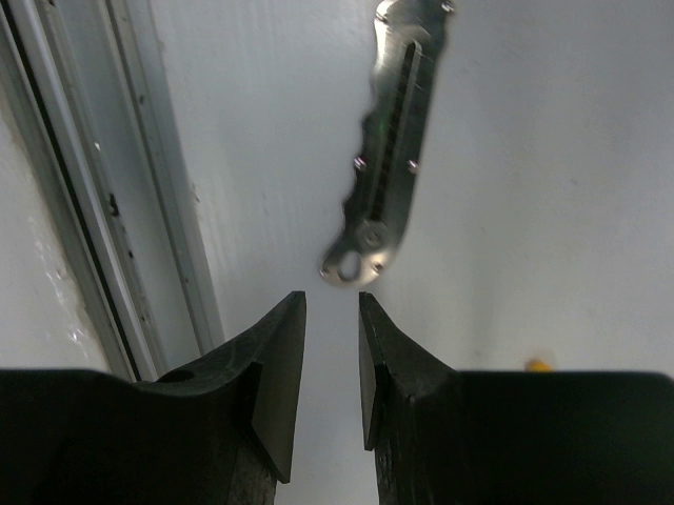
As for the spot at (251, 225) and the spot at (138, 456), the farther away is the spot at (251, 225).
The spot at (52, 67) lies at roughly 170 mm from the camera.
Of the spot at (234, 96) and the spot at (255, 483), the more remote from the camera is the spot at (234, 96).
